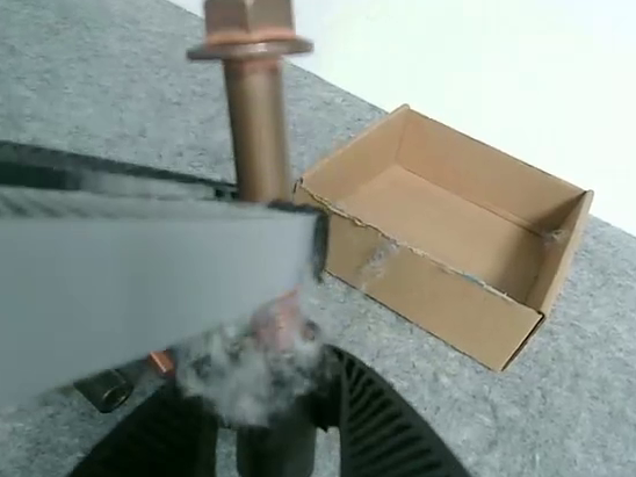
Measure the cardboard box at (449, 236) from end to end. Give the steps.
True size ~ 14.9 cm
Edges: (309, 171), (559, 288)
Size in the image = sqrt((559 - 309)**2 + (288 - 171)**2) = 276 px
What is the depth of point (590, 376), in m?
0.300
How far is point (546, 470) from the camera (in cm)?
25.0
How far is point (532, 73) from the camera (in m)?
0.413
